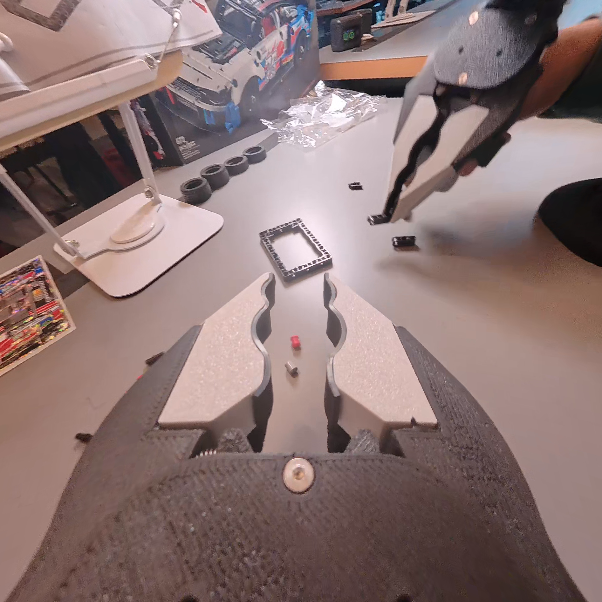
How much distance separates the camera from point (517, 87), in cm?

18 centimetres

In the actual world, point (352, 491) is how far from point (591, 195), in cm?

36 centimetres

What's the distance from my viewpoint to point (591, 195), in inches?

10 inches

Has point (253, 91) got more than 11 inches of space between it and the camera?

Yes

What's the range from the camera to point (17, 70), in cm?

20 centimetres

